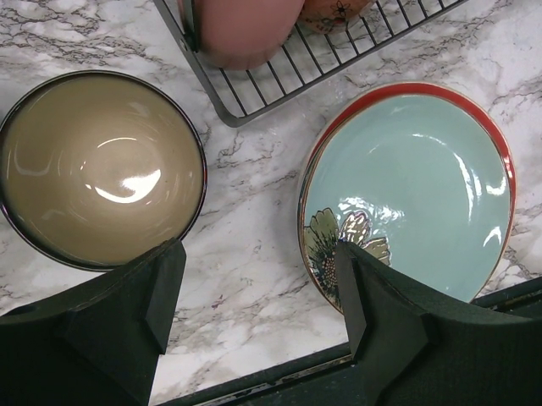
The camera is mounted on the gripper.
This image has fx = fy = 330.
distance from camera to the surface at [104, 245] (cm) = 21
the surface at [153, 283]/the surface at [441, 238] farther from lens = surface at [441, 238]
more remote of the surface at [99, 35] and the surface at [211, 364] = surface at [211, 364]
